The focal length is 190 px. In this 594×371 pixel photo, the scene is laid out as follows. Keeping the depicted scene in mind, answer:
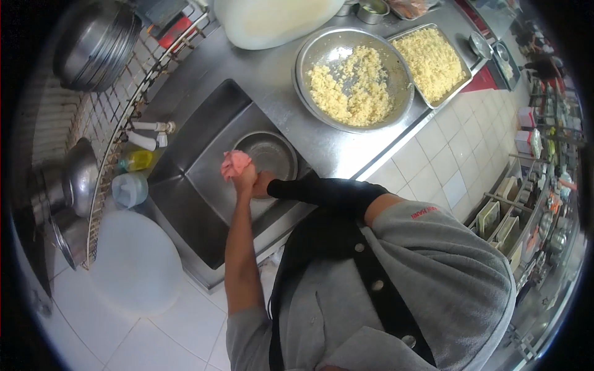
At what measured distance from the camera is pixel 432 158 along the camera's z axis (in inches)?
56.96

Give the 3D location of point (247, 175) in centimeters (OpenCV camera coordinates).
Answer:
(-16.7, -4.4, 56.4)

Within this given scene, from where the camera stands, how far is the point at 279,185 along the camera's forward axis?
1.848 ft

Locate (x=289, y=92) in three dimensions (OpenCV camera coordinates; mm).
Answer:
(-40, -318, 564)

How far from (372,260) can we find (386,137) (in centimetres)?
50.6

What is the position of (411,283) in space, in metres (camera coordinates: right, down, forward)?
(0.110, 0.093, 0.150)

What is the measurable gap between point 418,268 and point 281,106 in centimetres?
58.0

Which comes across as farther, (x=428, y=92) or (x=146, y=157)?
(x=146, y=157)

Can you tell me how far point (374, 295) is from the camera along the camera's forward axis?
0.172 meters

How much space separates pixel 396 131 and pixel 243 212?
568mm

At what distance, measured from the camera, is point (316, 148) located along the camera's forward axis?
1.989 feet

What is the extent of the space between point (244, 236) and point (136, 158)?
1.958 feet

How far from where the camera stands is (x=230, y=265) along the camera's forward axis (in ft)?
1.166

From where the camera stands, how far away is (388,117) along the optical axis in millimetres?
494

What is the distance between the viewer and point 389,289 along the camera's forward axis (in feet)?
0.545

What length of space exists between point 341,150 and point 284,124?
0.666 feet

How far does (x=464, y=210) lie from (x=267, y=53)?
7.508 ft

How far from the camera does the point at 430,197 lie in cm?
149.5

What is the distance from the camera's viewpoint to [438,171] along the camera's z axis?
1.450 meters
